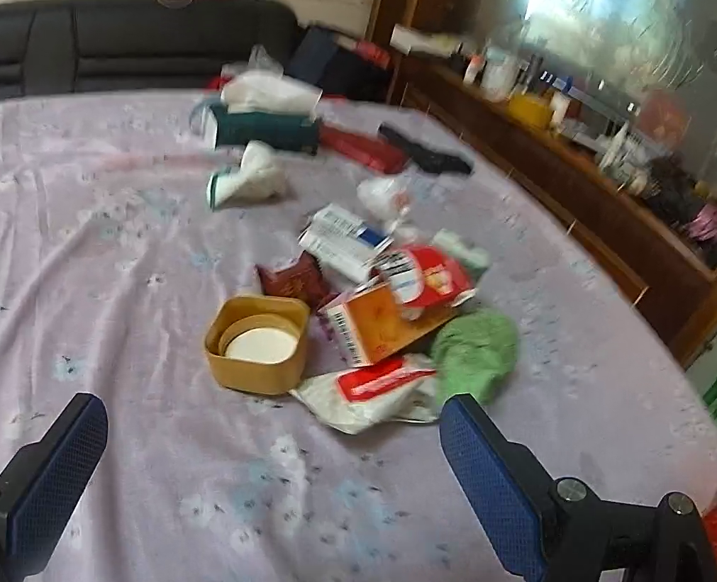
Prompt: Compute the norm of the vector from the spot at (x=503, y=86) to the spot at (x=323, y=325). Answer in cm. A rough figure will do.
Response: about 97 cm

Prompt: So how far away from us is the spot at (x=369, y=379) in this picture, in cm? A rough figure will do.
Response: about 30 cm

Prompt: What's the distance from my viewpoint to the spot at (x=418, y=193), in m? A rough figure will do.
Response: about 0.61 m

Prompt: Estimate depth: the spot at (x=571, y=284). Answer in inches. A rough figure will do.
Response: about 22 in

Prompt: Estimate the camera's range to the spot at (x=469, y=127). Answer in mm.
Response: about 1060 mm

